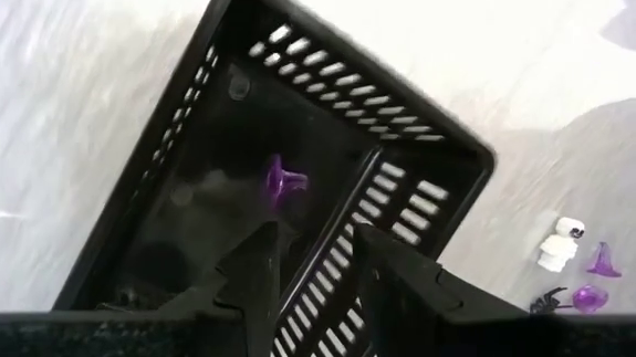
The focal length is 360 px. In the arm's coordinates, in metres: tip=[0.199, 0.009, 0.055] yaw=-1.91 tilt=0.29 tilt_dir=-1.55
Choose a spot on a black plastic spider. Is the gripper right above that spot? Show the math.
Black plastic spider: pixel (539, 306)
Spot straight below the gripper: (273, 187)
Error right in the image: about 0.189 m
Error up in the image: about -0.102 m
Image right, in the arm's axes = (cos(yaw), sin(yaw)) = (cos(-1.91), sin(-1.91)) = (-0.333, -0.943)
Image up, in the arm's axes = (-sin(yaw), cos(yaw)) = (0.943, -0.333)
Move = error right * image right + error up * image up = 0.189 * (-0.333, -0.943) + (-0.102) * (0.943, -0.333) = (-0.159, -0.144) m
Target = tip + move = (0.199, 0.009) + (-0.159, -0.144) = (0.040, -0.135) m
Length of the move = sqrt((-0.159)^2 + (-0.144)^2) = 0.215 m
Lined up (within 0.02 m)? 0.215 >= 0.02, so no
